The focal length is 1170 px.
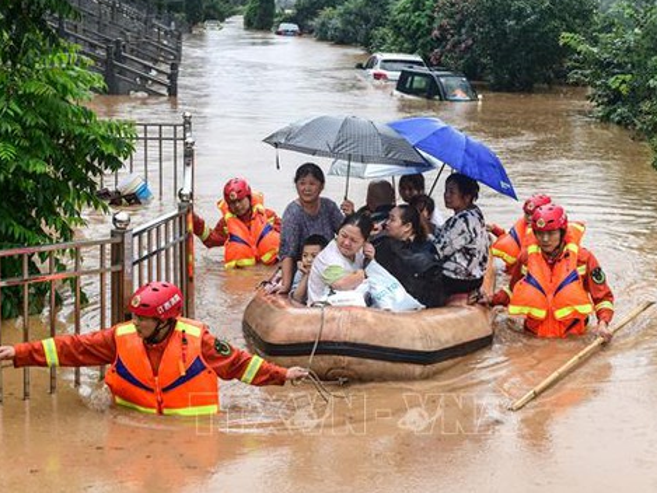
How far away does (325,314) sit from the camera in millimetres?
8038

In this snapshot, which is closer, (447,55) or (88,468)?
(88,468)

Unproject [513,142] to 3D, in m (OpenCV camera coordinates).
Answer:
(3.72, -2.10, 23.42)

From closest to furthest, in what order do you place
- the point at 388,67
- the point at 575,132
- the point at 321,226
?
the point at 321,226 < the point at 575,132 < the point at 388,67

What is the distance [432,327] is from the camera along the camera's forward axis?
8.33 metres

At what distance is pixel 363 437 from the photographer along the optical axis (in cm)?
705

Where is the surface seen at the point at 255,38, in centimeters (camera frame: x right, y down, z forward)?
(-439, -1254, 7050)

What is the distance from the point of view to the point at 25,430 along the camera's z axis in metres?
6.95

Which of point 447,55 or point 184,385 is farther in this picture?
point 447,55

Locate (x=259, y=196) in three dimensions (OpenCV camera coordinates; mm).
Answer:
(-692, -502, 11811)

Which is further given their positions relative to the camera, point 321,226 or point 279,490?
point 321,226

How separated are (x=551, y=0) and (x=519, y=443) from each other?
3108 cm

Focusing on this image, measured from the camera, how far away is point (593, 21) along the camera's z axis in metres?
35.5

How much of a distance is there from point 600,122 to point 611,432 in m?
21.0

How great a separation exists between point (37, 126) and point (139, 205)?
248 inches

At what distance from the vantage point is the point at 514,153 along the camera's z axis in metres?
21.7

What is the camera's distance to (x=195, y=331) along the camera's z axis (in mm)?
6927

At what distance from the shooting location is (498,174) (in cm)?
965

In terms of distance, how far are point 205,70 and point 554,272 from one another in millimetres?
32734

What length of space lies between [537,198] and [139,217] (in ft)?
19.7

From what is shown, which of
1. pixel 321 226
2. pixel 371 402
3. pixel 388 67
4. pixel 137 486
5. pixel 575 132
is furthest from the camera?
pixel 388 67

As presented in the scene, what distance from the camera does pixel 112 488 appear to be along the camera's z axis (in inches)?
243

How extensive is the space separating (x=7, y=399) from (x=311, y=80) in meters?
31.4
